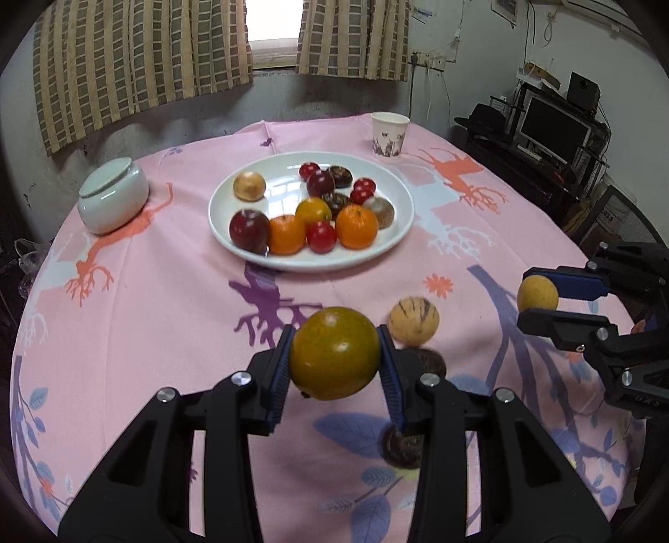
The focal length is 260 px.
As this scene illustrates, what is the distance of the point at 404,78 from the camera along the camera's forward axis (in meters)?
0.829

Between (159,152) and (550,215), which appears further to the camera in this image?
(550,215)

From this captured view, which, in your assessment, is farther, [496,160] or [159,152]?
[496,160]

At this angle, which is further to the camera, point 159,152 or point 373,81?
point 373,81

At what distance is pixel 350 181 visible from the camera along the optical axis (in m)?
0.359

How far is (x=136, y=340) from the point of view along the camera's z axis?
18.6 centimetres

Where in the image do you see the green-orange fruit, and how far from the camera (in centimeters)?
[335,353], 8.8 centimeters

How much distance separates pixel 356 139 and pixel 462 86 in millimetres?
1099

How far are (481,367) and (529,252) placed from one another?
0.207 m

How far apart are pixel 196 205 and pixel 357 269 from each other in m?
0.250

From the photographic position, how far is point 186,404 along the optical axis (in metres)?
0.067

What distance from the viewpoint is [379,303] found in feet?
0.776

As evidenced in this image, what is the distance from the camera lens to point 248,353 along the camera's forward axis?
0.197 m

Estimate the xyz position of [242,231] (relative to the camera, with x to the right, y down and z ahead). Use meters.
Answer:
(-0.082, -0.030, 0.218)

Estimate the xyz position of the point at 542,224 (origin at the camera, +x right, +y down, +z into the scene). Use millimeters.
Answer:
(363, -71, 336)

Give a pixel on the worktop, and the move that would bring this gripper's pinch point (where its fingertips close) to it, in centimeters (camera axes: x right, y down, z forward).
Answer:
[167, 313], offset (-16.2, 1.3, 7.9)

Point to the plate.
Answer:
(226, 234)

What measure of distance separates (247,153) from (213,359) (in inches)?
15.21

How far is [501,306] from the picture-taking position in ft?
0.776

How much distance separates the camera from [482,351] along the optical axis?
0.204 metres
